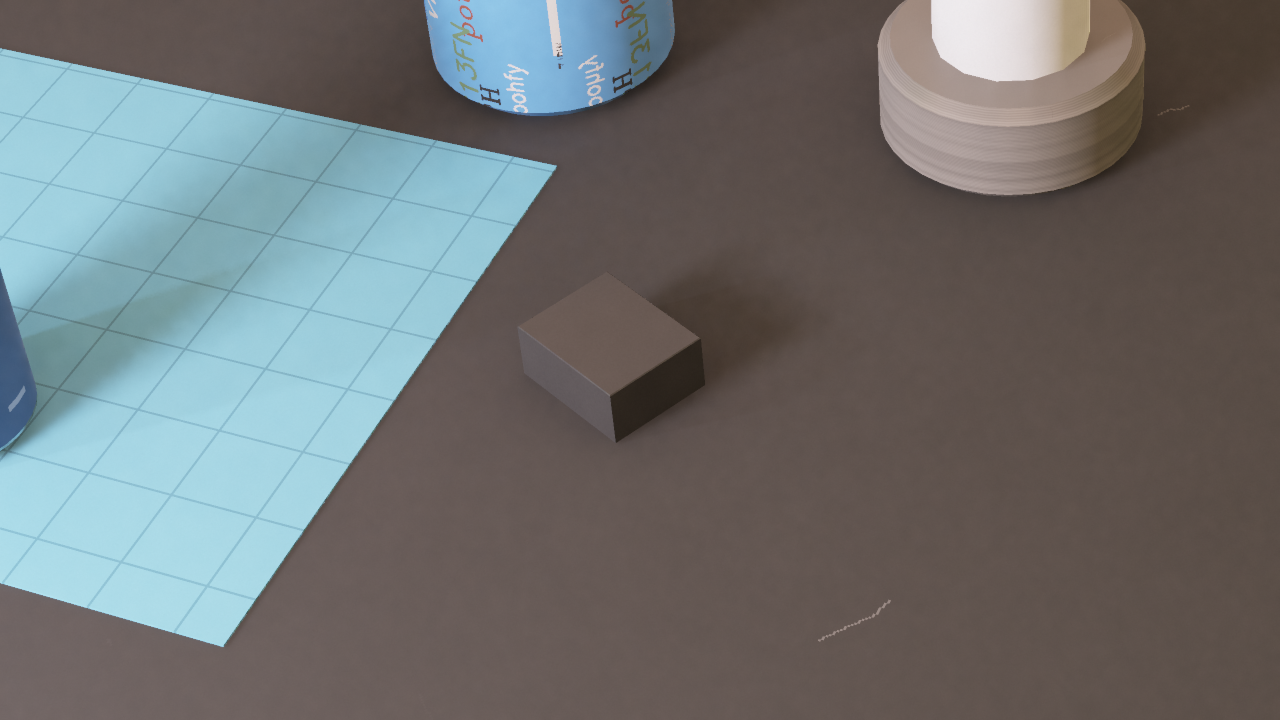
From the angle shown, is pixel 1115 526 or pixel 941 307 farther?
pixel 941 307

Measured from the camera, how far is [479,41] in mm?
948

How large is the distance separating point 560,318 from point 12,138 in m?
0.231

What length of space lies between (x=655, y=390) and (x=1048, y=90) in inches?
6.30

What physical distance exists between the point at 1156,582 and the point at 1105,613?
0.060 feet

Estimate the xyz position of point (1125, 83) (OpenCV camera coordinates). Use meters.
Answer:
(0.150, -0.086, 0.905)

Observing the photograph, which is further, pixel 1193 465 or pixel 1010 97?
pixel 1010 97

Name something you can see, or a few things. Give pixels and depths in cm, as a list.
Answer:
- block [611, 356]: 85.0 cm

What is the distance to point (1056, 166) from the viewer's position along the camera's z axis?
907 mm

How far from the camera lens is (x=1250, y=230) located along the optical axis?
2.944ft

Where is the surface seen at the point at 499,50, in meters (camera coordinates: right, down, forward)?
(-0.046, -0.100, 0.947)

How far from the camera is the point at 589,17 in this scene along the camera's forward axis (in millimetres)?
939

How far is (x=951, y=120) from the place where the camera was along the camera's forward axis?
0.901 metres

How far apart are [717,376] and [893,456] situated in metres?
0.063

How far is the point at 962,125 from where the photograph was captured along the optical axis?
2.952ft

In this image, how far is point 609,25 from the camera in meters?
0.945

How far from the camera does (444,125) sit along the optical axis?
970 millimetres
